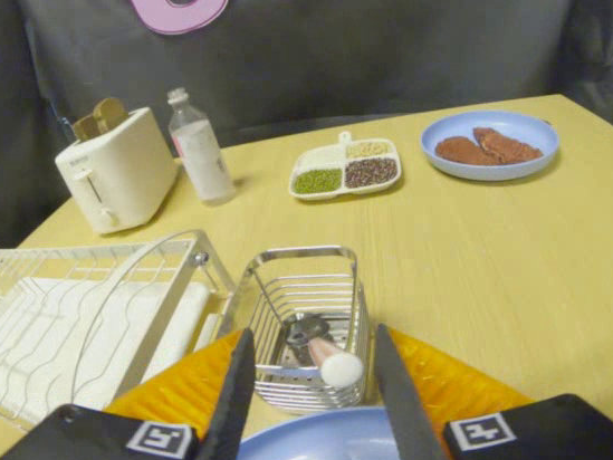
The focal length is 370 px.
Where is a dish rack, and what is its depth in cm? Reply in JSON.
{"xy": [66, 322], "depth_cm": 34.3}
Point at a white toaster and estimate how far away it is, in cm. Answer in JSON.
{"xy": [115, 165], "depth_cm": 48.2}
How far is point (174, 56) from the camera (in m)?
0.766
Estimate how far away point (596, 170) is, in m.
0.352
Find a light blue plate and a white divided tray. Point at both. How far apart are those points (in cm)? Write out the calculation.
Light blue plate: pixel (523, 126), depth ≈ 47.1 cm
White divided tray: pixel (334, 157), depth ≈ 53.4 cm
Offset in the image plane ≈ 28.4 cm
Depth offset = 53.4 − 47.1 = 6.3 cm
Straight-line distance = √(offset in the image plane² + depth offset²) = √(28.4² + 6.3²) = 29.1 cm
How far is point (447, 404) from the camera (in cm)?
8.3
